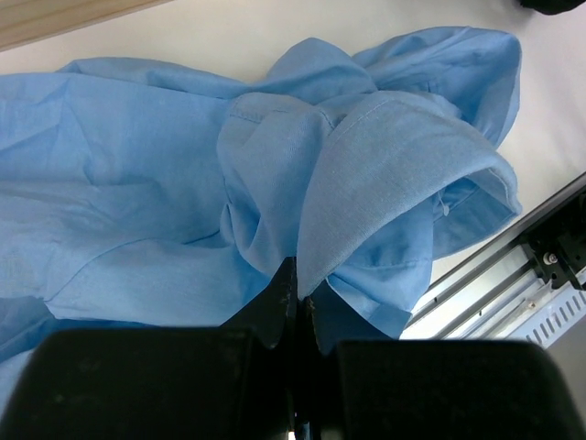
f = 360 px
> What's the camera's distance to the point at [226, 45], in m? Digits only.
0.316
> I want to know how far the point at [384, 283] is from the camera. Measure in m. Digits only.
0.196
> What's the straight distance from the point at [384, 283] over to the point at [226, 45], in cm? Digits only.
25.0
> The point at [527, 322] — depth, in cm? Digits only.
37.3
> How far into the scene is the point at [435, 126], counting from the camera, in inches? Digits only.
4.7
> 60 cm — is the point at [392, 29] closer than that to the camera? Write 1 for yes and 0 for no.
1
